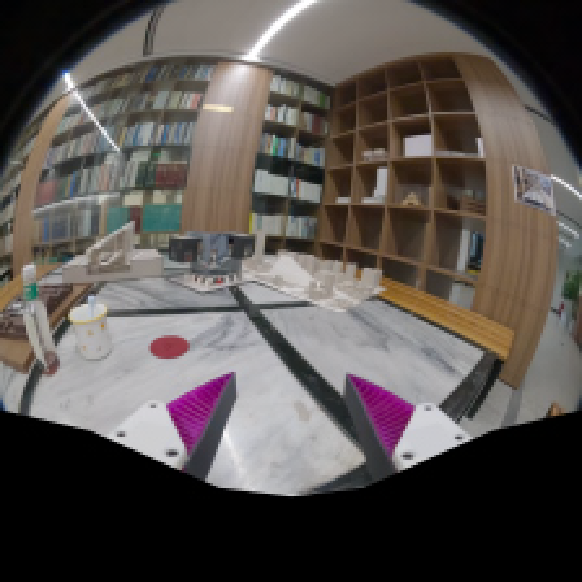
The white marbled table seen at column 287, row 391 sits 1 ft from the camera.
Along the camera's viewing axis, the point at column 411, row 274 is 8 ft out.
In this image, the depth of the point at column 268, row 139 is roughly 7 ft.
